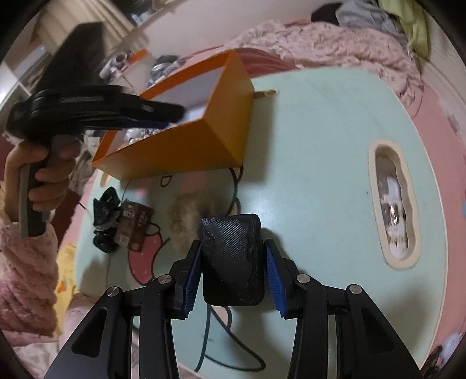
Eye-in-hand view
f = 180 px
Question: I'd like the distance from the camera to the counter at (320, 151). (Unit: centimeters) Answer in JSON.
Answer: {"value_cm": 14}

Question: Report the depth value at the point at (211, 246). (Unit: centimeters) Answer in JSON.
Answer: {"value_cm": 11}

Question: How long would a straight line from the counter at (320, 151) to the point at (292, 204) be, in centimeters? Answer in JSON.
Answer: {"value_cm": 5}

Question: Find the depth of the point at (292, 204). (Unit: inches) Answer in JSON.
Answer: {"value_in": 5}

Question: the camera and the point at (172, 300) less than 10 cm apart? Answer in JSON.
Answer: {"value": true}

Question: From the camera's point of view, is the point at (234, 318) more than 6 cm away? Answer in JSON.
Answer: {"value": true}

